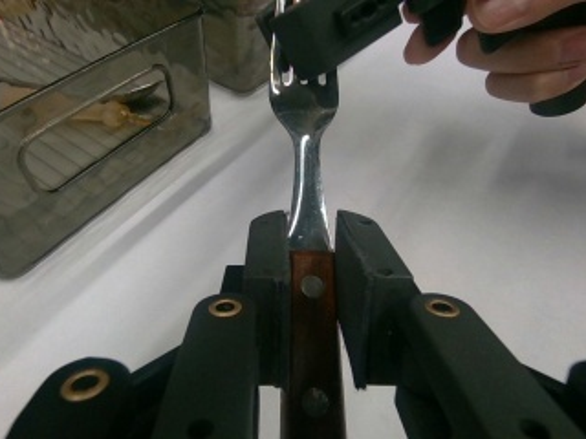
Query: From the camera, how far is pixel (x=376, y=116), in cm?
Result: About 28.0 cm from the camera.
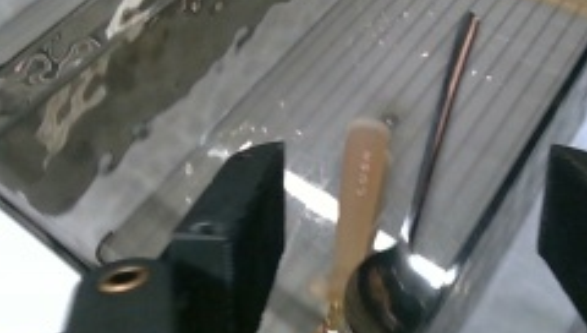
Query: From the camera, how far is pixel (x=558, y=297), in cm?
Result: About 19.1 cm from the camera.
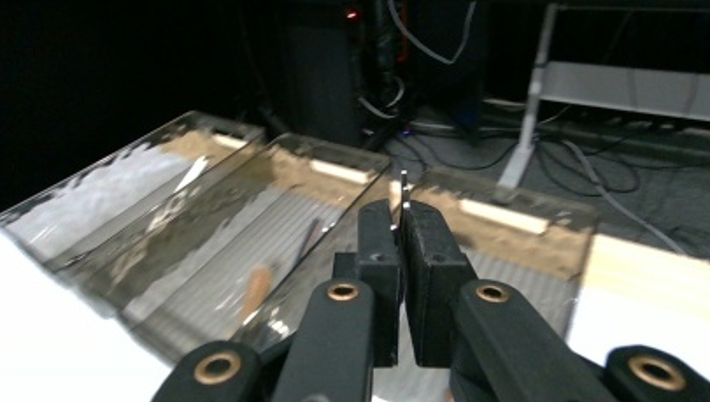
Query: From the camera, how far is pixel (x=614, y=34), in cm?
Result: About 146.1 cm from the camera.
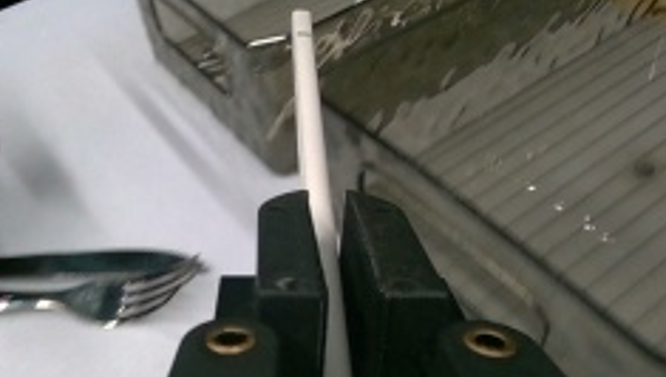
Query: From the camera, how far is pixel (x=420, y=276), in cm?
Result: About 7.8 cm from the camera.
